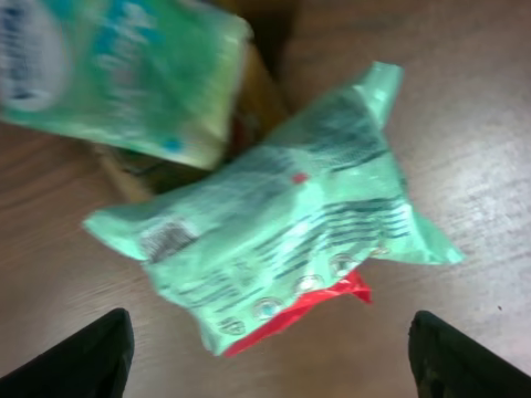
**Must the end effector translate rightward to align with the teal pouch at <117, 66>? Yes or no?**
No

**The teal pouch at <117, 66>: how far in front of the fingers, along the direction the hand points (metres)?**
About 0.042 metres

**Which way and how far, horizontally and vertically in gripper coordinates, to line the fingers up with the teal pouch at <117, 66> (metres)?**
Left 0.046 metres / up 0.062 metres

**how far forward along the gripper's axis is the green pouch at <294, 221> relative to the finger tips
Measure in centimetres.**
About 3.2 centimetres

